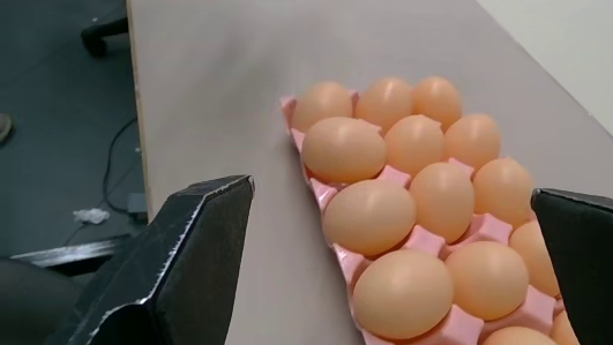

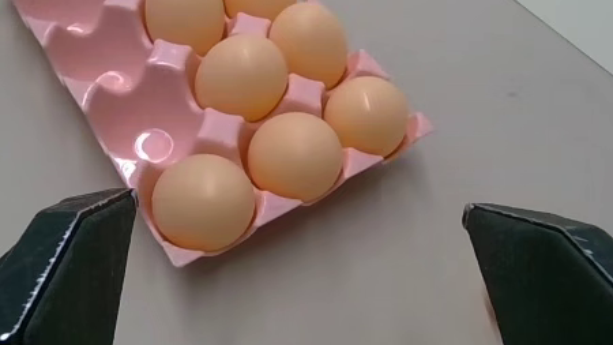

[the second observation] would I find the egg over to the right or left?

left

